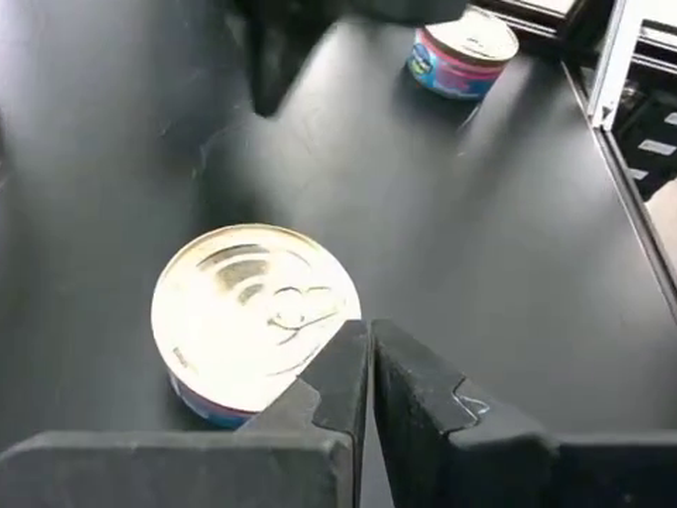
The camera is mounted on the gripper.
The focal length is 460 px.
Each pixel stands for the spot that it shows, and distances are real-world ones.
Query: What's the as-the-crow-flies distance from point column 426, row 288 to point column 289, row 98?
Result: about 17.3 cm
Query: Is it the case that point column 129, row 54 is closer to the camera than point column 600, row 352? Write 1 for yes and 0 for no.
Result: 0
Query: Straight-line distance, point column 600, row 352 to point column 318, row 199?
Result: about 19.1 cm
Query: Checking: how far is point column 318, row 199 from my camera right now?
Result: about 28.4 cm
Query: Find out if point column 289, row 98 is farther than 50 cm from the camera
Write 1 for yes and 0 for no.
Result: 0
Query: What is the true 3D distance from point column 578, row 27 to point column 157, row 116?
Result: about 41.8 cm
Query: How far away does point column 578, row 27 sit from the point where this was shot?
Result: about 46.0 cm
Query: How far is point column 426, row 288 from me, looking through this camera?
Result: about 26.6 cm
